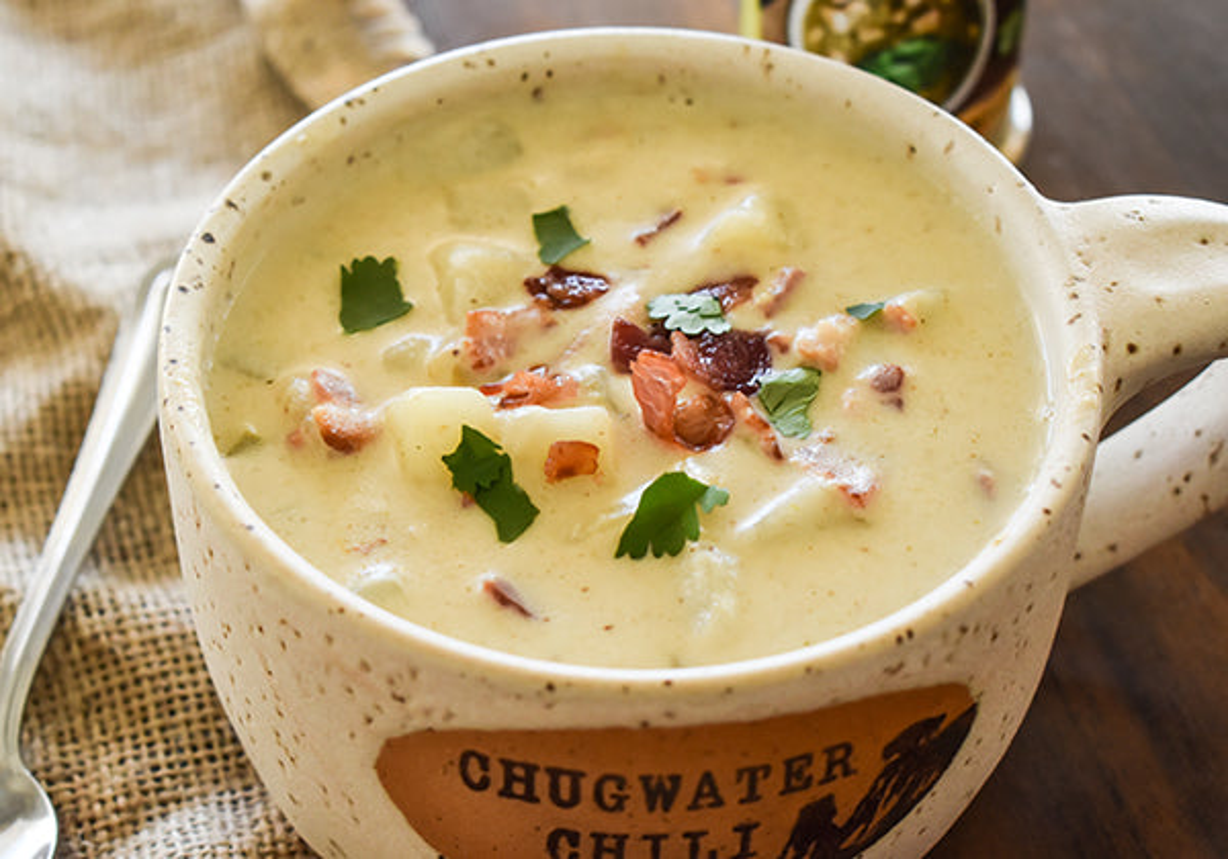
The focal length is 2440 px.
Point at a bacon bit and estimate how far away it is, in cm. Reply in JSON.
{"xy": [725, 358], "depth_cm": 32.8}
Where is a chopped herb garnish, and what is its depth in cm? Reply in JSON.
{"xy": [668, 516], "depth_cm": 30.3}
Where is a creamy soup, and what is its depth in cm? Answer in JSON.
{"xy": [631, 377], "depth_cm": 32.6}
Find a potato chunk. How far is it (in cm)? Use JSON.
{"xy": [434, 428], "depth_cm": 31.2}
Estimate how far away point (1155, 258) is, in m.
0.320
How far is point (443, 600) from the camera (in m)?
0.298
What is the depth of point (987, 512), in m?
0.307
